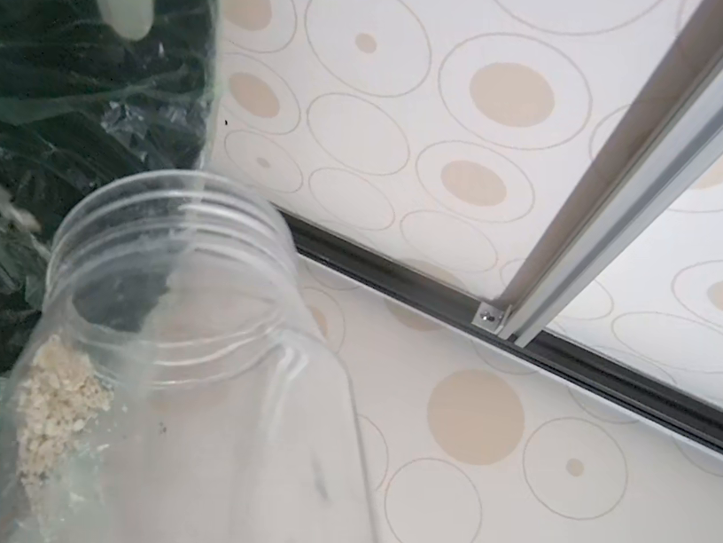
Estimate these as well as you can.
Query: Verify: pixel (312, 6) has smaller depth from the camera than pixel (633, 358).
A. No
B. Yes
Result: B
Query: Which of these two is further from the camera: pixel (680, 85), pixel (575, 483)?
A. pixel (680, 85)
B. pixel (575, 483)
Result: B
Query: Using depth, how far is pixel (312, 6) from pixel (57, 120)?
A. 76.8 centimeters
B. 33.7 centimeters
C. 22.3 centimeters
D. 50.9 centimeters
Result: B
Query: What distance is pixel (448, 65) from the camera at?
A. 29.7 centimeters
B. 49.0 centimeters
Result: B
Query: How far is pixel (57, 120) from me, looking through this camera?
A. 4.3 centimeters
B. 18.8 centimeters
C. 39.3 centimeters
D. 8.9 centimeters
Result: B
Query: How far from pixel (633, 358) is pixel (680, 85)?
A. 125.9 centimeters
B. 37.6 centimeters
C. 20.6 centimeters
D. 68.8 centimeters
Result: B
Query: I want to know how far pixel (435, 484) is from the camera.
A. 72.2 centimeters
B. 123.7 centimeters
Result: A
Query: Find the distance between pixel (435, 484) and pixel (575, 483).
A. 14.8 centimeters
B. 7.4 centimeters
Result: A
